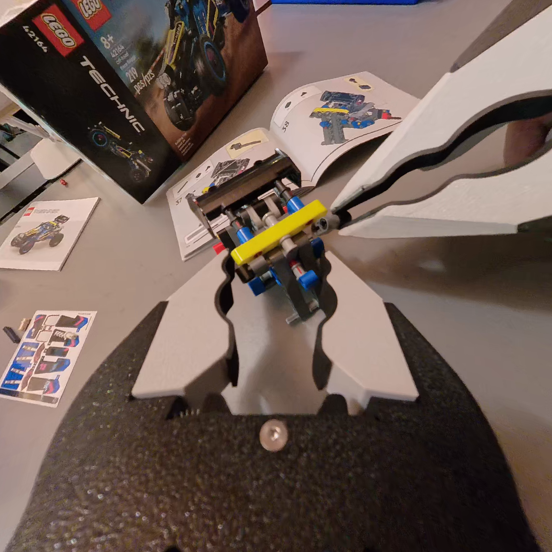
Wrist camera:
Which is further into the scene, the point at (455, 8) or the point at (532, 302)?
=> The point at (455, 8)
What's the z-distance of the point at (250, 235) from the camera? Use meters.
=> 0.120 m
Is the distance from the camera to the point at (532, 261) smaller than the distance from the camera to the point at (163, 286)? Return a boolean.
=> True
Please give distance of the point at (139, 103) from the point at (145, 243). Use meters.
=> 0.128 m
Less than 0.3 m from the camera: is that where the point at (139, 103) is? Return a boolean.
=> True
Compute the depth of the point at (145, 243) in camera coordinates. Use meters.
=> 0.238 m
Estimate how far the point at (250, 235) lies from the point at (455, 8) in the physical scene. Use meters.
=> 0.372 m
